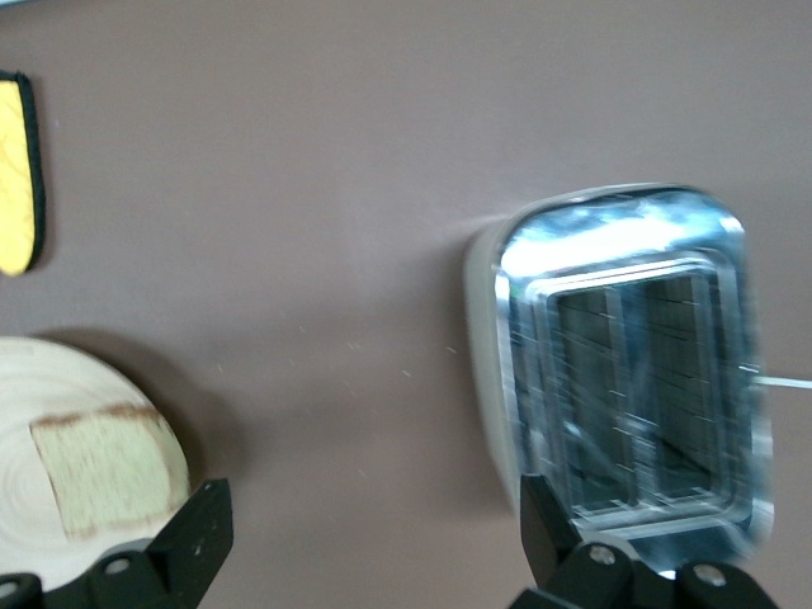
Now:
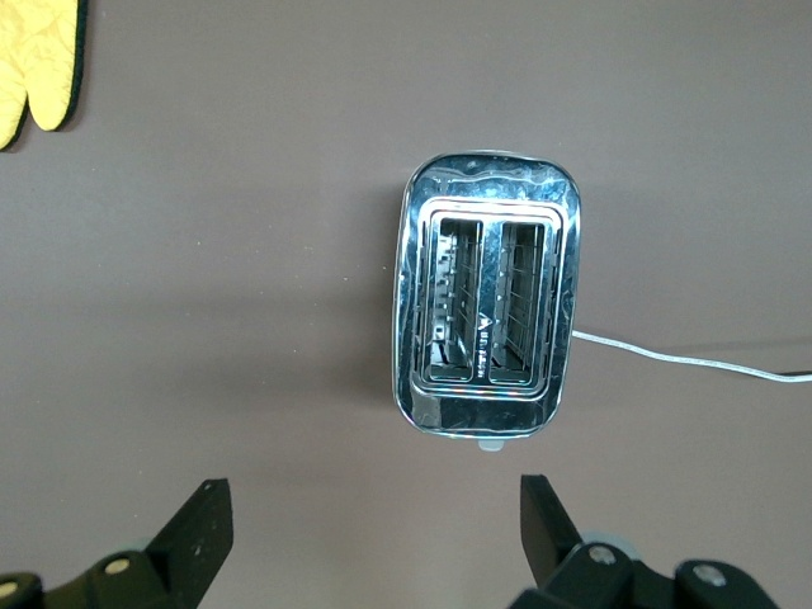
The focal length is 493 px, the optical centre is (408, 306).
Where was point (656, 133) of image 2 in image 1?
[754, 112]
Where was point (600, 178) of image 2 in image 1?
[695, 182]
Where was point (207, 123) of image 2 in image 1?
[202, 223]
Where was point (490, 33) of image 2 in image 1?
[521, 39]
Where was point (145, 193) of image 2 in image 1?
[144, 322]
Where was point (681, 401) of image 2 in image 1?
out of view
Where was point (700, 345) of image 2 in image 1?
out of view
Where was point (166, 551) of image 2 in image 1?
on the gripper
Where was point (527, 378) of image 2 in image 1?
[710, 486]
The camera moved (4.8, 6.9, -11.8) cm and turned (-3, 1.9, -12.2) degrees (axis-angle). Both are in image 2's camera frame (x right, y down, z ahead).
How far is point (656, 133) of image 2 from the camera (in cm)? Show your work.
Same point in image 1: (754, 112)
Lens distortion: small
With the camera's turn undone = (754, 112) rotated by (3, -1.9, 12.2) degrees = (771, 163)
Shift in x = 771 - 656 = 115 px
Pixels from centre = 771 - 408 = 363 px
Depth = (focal length · move right - pixels from centre · move ahead) / shift = (493 · 4.8 - 363 · (-11.8)) / 115 = (2366.4 - (-4283.4)) / 115 = 6649.8 / 115 = 57.8 cm
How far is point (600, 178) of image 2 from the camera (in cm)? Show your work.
Same point in image 1: (695, 182)
Lens distortion: small
With the camera's turn undone = (695, 182) rotated by (3, -1.9, 12.2) degrees = (699, 219)
Shift in x = 699 - 600 = 99 px
Pixels from centre = 699 - 408 = 291 px
Depth = (focal length · move right - pixels from centre · move ahead) / shift = (493 · 4.8 - 291 · (-11.8)) / 99 = (2366.4 - (-3433.8)) / 99 = 5800.2 / 99 = 58.6 cm
